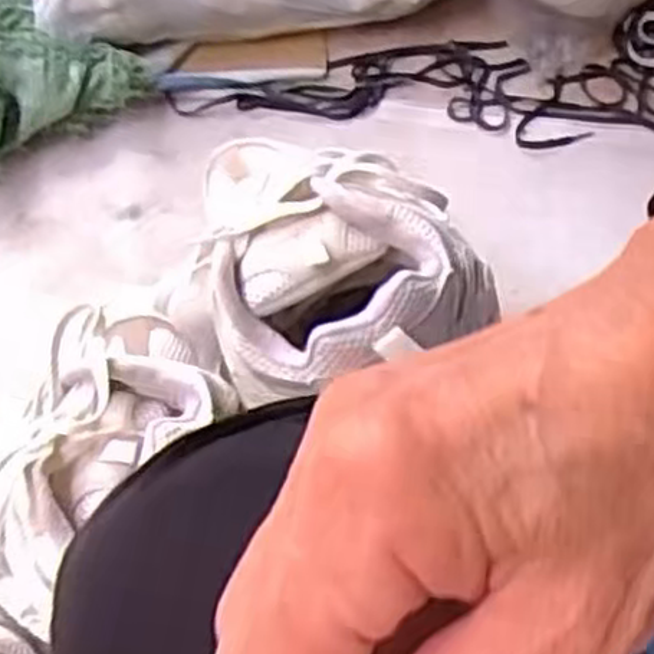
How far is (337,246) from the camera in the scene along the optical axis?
0.50 m

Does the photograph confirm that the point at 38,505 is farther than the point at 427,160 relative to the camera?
No

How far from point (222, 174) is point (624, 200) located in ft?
1.33

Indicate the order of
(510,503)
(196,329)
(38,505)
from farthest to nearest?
(196,329) → (38,505) → (510,503)

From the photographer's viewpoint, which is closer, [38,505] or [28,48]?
[38,505]

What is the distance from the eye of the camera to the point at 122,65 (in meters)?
0.94

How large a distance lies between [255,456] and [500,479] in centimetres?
13.5

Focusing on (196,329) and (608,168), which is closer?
(196,329)

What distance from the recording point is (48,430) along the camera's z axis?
52.6 centimetres

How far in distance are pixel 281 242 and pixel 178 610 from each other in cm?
27.3

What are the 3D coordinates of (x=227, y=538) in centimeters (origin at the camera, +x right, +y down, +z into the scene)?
(-2.4, 5.3, 26.4)

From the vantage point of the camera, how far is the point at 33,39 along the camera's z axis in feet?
3.21

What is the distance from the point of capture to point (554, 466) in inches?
5.99

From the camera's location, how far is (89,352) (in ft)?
1.72

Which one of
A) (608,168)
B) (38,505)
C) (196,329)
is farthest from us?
(608,168)

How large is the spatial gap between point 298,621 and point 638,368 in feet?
0.22

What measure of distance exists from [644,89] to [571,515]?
862mm

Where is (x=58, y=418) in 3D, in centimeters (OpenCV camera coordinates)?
(-13.3, 4.6, 53.5)

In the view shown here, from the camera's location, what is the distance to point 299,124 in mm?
954

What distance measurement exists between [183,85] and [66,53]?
0.11 meters

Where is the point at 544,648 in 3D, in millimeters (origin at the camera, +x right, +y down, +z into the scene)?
(35, 52, 161)

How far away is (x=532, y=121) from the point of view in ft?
3.02

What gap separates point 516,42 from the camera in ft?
3.19
